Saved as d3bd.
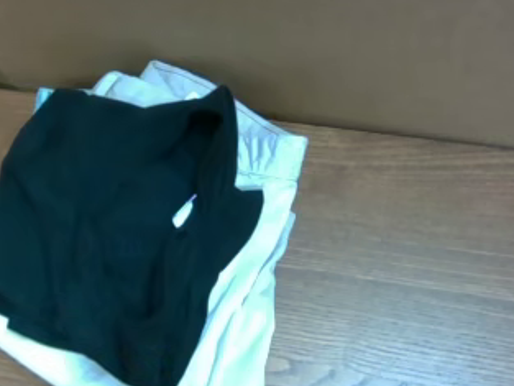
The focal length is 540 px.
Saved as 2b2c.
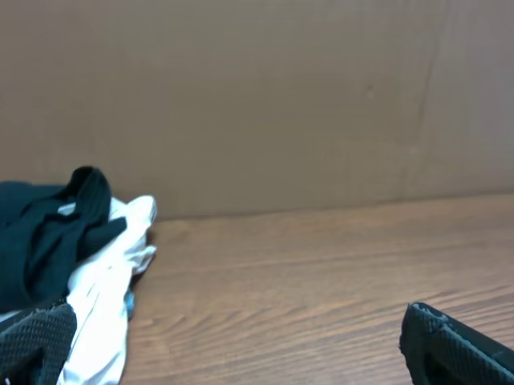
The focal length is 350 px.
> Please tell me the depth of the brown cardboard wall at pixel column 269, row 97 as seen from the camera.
0.552 m
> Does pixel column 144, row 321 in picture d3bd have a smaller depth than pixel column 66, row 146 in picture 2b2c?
yes
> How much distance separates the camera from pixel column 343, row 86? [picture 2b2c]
0.560 m
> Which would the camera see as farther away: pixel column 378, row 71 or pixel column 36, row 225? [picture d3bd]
pixel column 378, row 71
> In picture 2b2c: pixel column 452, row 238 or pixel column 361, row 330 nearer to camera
pixel column 361, row 330
